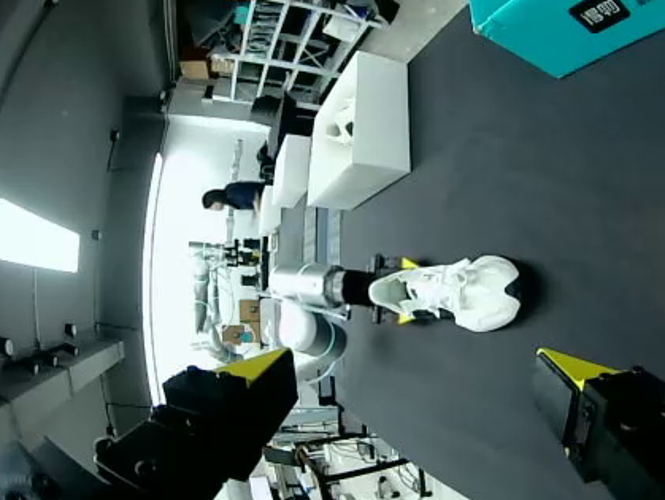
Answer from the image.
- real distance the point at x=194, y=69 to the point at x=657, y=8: 206.5 inches
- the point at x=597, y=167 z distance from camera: 11.2 inches
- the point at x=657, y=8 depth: 5.5 inches
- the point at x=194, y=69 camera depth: 162.5 inches
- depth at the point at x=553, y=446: 12.4 inches
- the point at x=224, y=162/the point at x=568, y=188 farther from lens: the point at x=224, y=162
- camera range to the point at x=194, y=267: 69.6 inches
